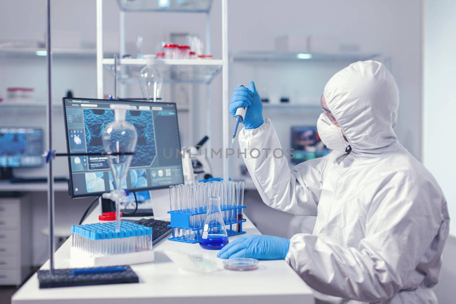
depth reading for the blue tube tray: 1.73 meters
